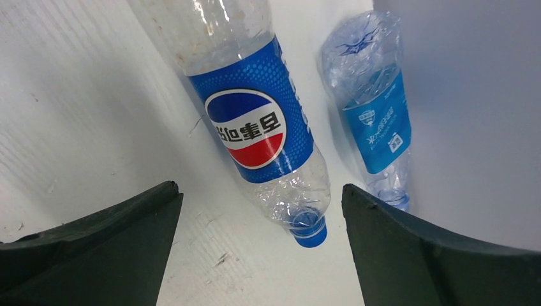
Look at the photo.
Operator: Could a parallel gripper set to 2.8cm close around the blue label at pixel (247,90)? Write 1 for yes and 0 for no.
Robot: 0
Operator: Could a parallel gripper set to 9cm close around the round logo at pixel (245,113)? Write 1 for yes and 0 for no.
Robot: 1
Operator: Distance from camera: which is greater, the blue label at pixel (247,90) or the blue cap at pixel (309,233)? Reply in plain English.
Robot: For the blue label at pixel (247,90) versus the blue cap at pixel (309,233), the deeper object is the blue cap.
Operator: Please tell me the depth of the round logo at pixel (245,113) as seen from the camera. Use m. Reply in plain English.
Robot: Relative to the camera, the round logo at pixel (245,113) sits at a depth of 0.149m.
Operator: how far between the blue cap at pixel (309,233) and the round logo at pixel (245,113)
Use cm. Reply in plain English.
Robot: The Euclidean distance from the blue cap at pixel (309,233) to the round logo at pixel (245,113) measures 12.2cm.
